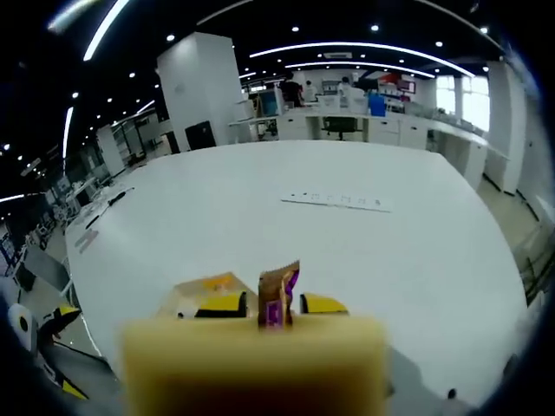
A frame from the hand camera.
The distance between the lens and the point at (x=217, y=155) is 1.00 metres.
The distance between the camera and the point at (x=173, y=159) comes out to 1.24 metres.
From the point at (x=173, y=159) to the point at (x=228, y=109) it is 1.99 metres.
